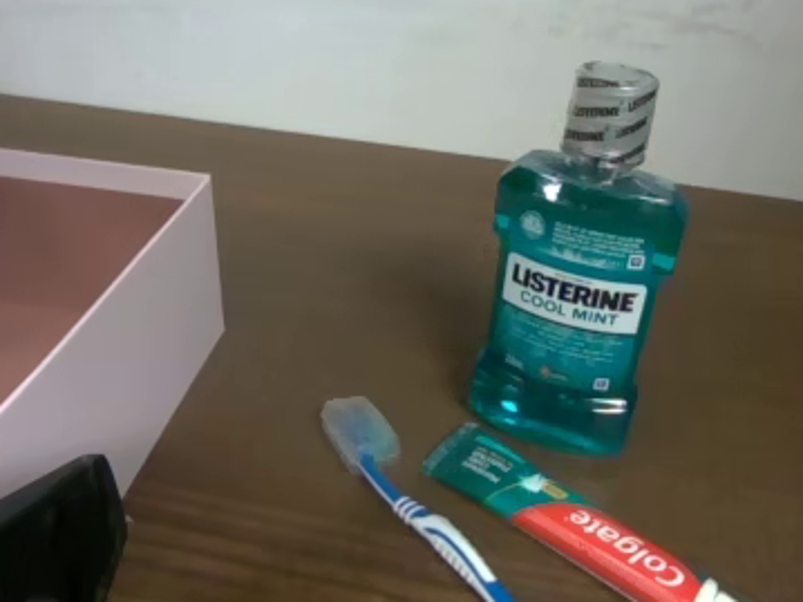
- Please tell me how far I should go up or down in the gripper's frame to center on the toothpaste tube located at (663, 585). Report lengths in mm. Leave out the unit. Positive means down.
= +153
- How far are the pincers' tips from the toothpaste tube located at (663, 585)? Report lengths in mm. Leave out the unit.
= 202
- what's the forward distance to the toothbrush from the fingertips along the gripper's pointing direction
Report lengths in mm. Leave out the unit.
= 182
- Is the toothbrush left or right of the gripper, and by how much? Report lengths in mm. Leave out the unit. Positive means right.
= -52
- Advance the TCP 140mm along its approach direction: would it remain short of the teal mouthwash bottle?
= Yes.
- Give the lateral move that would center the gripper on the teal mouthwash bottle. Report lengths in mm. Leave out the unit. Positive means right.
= +44
